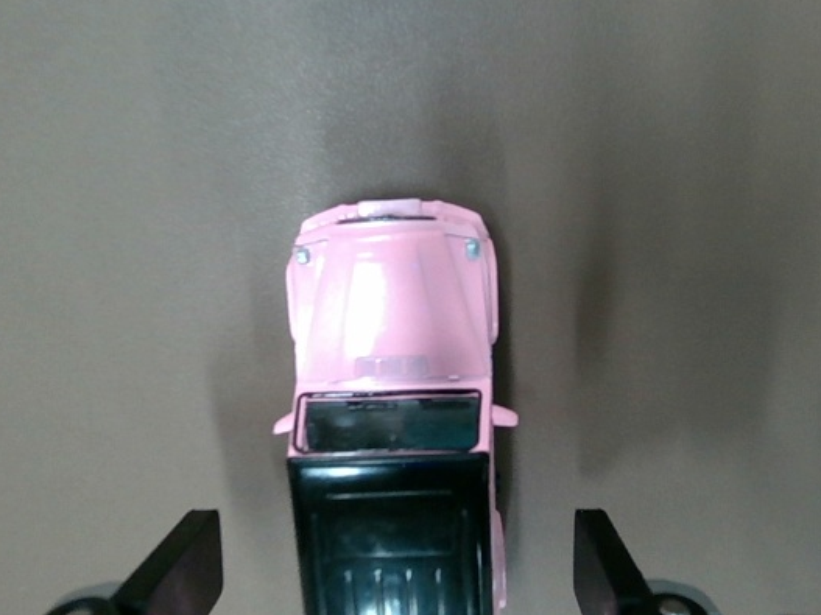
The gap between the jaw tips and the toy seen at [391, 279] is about 74 millimetres.
